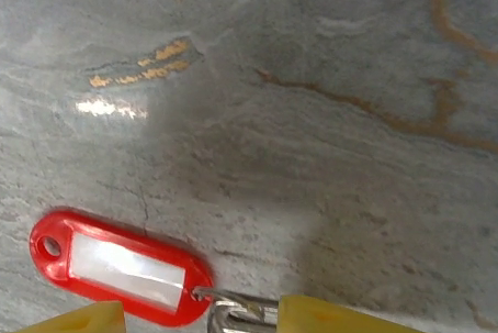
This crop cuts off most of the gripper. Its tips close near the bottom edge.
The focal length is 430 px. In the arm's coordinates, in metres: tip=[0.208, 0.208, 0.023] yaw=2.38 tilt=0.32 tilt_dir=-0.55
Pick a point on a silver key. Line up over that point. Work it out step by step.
Silver key: at (241, 326)
Going straight down, the gripper lands at: (214, 281)
Offset right in the picture: about 0.008 m
Offset up in the picture: about -0.014 m
Picture right, in the arm's axes = (cos(yaw), sin(yaw)) = (cos(2.38), sin(2.38)) = (-0.724, 0.690)
Picture up, in the arm's axes = (-sin(yaw), cos(yaw)) = (-0.690, -0.724)
Move = offset right * picture right + offset up * picture up = 0.008 * (-0.724, 0.690) + (-0.014) * (-0.690, -0.724) = (0.004, 0.016) m
Target = tip + move = (0.208, 0.208) + (0.004, 0.016) = (0.212, 0.224) m
Length of the move = sqrt(0.004^2 + 0.016^2) = 0.016 m
Lined up already (within 0.02 m)? 0.016 < 0.02, so yes
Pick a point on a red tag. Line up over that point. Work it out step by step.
Red tag: at (100, 261)
Going straight down, the gripper lands at: (214, 281)
Offset right in the picture: about -0.030 m
Offset up in the picture: about -0.001 m
Picture right, in the arm's axes = (cos(yaw), sin(yaw)) = (cos(2.38), sin(2.38)) = (-0.724, 0.690)
Picture up, in the arm's axes = (-sin(yaw), cos(yaw)) = (-0.690, -0.724)
Move = offset right * picture right + offset up * picture up = -0.030 * (-0.724, 0.690) + (-0.001) * (-0.690, -0.724) = (0.022, -0.020) m
Target = tip + move = (0.208, 0.208) + (0.022, -0.020) = (0.230, 0.188) m
Length of the move = sqrt(0.022^2 + (-0.020)^2) = 0.030 m
Lined up already (within 0.02 m)? 0.030 >= 0.02, so no
